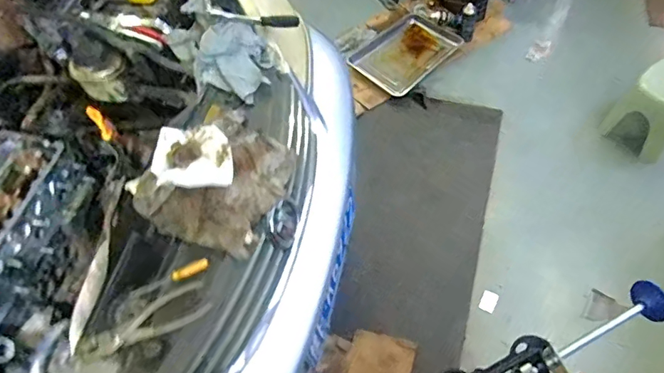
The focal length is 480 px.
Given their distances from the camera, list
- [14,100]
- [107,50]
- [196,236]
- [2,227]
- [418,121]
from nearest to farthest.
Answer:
[196,236] → [2,227] → [107,50] → [14,100] → [418,121]

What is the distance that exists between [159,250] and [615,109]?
1669 millimetres

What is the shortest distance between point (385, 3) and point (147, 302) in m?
2.129

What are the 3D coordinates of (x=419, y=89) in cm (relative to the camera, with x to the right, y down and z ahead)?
(38.1, -41.5, 206.8)

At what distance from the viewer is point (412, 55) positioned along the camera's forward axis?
7.421 feet

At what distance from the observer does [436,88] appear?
213.5 centimetres

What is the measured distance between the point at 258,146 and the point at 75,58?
0.452 meters

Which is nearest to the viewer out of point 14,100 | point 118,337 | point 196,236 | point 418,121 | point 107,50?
point 118,337

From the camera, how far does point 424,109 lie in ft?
6.854

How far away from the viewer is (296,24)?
1206mm

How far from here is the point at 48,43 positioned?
126.2cm

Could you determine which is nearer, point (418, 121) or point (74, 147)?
point (74, 147)

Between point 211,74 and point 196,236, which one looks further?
point 211,74

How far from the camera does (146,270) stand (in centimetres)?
88.0

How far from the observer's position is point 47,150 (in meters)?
1.102

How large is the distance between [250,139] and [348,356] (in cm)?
85.0

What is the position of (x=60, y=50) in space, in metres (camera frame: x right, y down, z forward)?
(-0.620, -0.314, 1.246)

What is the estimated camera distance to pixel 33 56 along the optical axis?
135.0 cm

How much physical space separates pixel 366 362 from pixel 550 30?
5.808 feet

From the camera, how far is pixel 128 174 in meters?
1.262

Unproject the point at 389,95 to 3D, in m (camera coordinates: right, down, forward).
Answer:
(0.257, -0.391, 2.106)

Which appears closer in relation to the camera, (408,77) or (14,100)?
(14,100)

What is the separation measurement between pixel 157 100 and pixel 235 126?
0.304 m
